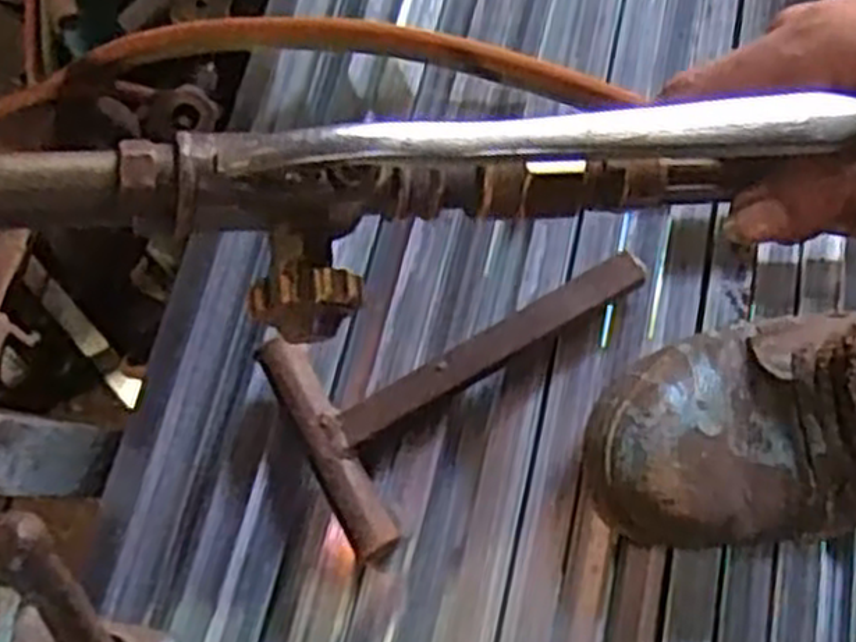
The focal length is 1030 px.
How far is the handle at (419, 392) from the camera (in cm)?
54.2
